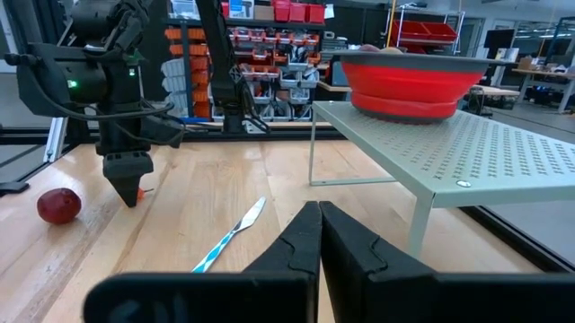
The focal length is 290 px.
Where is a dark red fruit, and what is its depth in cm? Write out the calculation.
Location: (58, 205)
Opposite edges: (59, 188), (59, 223)
Size in the image = 223 − 188 = 35 px
Actual size ≈ 4.6 cm
Depth = focal length × actual size / size in the image = 290 × 4.6 / 35 = 38.1 cm
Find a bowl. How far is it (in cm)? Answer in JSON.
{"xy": [408, 86], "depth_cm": 33.0}
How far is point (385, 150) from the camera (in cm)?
27.0
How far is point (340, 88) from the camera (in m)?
2.373
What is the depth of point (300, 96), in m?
2.447
